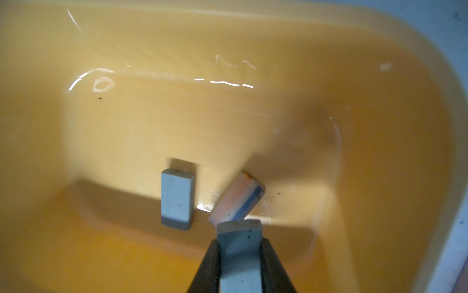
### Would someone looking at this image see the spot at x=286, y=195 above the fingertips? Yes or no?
Yes

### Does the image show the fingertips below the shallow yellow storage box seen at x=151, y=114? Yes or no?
Yes

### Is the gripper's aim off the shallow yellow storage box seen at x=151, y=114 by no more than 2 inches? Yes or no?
No

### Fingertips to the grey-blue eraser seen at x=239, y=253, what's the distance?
1.2 centimetres

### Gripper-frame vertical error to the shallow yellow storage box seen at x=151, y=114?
Up by 5.4 centimetres

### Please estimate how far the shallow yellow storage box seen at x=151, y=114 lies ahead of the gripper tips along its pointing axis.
6.5 centimetres

